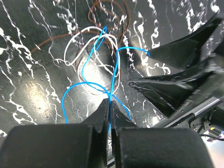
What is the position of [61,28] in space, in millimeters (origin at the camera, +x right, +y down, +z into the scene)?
(-98, -110, 260)

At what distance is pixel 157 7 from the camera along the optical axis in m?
0.318

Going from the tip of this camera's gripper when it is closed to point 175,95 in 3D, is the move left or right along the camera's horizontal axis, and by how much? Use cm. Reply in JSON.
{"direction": "right", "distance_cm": 8.3}

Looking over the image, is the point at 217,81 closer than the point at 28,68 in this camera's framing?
Yes

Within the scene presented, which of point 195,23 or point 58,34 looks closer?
point 58,34

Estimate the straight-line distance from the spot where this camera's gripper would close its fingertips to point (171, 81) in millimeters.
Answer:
74

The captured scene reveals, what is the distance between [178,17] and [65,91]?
32.9 cm

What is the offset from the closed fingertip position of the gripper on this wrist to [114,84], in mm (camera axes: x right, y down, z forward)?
(8, -20, 170)

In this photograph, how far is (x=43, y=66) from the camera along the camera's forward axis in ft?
0.860

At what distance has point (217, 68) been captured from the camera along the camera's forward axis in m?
0.118

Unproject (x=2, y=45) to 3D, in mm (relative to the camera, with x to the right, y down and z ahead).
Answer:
(-192, -69, 235)

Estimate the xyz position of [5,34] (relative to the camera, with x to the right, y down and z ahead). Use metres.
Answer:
(-0.185, -0.087, 0.234)

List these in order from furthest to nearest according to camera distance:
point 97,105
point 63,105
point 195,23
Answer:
point 195,23 > point 63,105 > point 97,105

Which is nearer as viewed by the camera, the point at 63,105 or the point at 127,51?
the point at 63,105

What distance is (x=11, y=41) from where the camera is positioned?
0.238 metres

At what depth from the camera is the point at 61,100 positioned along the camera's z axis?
285 mm

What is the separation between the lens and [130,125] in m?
0.079

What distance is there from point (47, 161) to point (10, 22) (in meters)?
0.289

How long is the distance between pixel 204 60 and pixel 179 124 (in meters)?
0.331

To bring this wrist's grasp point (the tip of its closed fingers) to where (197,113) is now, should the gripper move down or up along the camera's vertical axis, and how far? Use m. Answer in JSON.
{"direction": "down", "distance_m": 0.069}

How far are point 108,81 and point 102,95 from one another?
35 mm

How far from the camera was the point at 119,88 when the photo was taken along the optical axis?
0.325 m

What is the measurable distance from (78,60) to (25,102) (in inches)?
5.18

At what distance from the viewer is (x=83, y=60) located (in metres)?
0.286

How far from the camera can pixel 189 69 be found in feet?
0.485

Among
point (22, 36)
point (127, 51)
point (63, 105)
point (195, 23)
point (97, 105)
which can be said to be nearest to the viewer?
point (97, 105)

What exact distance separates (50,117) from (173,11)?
380 millimetres
